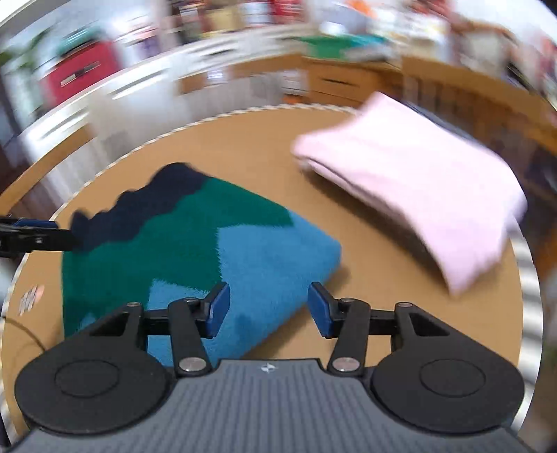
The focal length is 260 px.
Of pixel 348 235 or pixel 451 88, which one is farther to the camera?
pixel 451 88

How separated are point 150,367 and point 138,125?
1278 mm

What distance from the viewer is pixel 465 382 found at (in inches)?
1.54

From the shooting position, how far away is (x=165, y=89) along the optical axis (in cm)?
103.4

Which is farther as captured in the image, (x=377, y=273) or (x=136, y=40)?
(x=136, y=40)

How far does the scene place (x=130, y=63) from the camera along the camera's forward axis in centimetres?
93.1

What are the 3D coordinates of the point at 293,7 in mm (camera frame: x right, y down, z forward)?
(144, -1246, 1080)

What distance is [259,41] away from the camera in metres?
1.11

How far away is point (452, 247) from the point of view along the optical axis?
0.17 meters

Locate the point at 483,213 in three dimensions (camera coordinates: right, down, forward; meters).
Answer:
(0.197, -0.013, 0.177)

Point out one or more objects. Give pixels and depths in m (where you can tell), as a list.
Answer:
- checkered marker (31, 296)
- folded pink garment (411, 188): 0.214 m

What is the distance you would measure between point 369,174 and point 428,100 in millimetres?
570

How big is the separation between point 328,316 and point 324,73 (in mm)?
1031

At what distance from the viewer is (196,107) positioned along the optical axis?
3.818 ft

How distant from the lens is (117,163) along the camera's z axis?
1.899 feet

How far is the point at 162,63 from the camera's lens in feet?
3.15

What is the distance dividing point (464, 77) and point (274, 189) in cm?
56.9

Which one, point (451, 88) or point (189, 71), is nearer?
point (451, 88)
